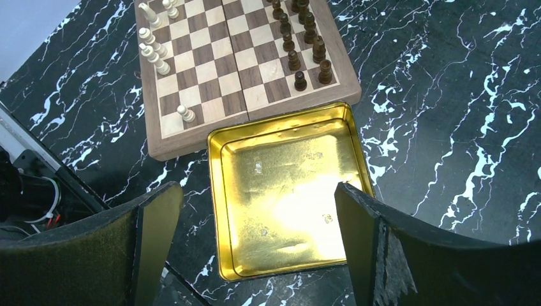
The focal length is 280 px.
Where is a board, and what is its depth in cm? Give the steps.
Location: (228, 79)
Opposite edges: (142, 81), (349, 61)
Size in pixels = √((349 - 142)² + (81 - 61)²) = 208 px
True size ≈ 29.5 cm
Depth = focal length · true size / size in pixels = 280 · 29.5 / 208 = 39.7 cm
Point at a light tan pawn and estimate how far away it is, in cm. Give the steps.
Location: (147, 51)
Opposite edges: (139, 44), (167, 73)
Size in pixels = √((167 - 139)² + (73 - 44)²) = 40 px
True size ≈ 5.4 cm
Depth = focal length · true size / size in pixels = 280 · 5.4 / 40 = 37.8 cm
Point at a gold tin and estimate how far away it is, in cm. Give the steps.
Location: (282, 157)
Opposite edges: (277, 116), (302, 268)
Size in pixels = √((302 - 277)² + (268 - 116)²) = 154 px
True size ≈ 17.7 cm
Depth = focal length · true size / size in pixels = 280 · 17.7 / 154 = 32.2 cm
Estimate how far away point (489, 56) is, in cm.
34.3
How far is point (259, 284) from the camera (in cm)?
31.9
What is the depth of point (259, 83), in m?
0.36
